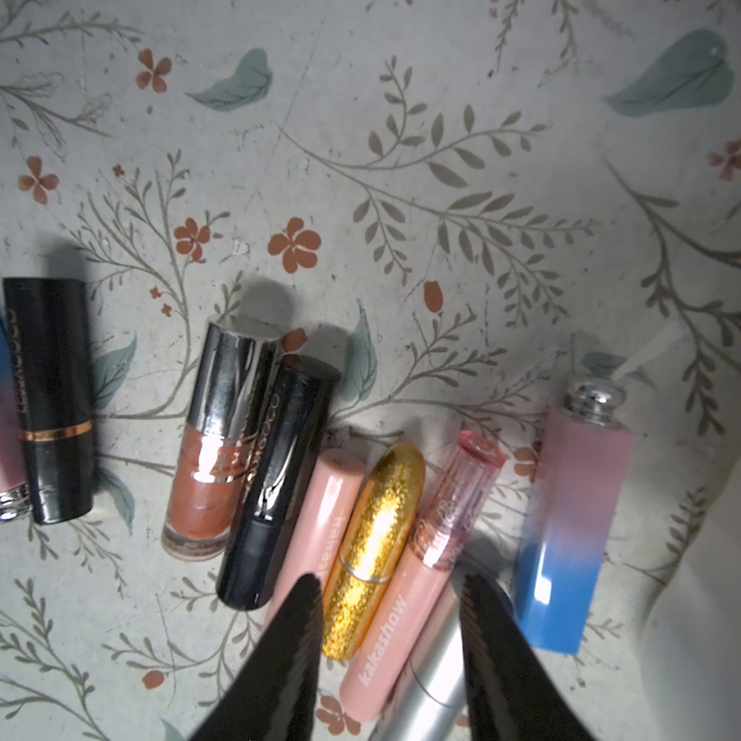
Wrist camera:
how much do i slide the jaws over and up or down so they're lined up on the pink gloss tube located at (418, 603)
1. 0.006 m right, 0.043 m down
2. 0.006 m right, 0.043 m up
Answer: 1
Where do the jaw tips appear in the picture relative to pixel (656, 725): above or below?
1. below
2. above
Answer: 2
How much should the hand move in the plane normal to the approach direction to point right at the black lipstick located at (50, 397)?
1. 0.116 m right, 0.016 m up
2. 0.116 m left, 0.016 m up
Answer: 2
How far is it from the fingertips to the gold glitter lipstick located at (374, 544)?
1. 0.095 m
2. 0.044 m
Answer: 2
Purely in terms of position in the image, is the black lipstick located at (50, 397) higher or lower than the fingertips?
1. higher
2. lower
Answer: 1
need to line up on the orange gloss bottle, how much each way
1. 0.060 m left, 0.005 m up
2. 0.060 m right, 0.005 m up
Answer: 1
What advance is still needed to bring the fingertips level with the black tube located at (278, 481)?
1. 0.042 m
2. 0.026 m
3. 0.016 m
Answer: 1
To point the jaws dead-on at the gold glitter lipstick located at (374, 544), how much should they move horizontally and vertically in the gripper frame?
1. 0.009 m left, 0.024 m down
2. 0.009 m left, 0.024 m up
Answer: 1
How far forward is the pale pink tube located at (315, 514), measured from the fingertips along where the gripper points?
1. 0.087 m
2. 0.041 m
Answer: 2
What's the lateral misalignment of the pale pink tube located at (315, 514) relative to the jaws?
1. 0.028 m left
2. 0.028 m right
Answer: 1
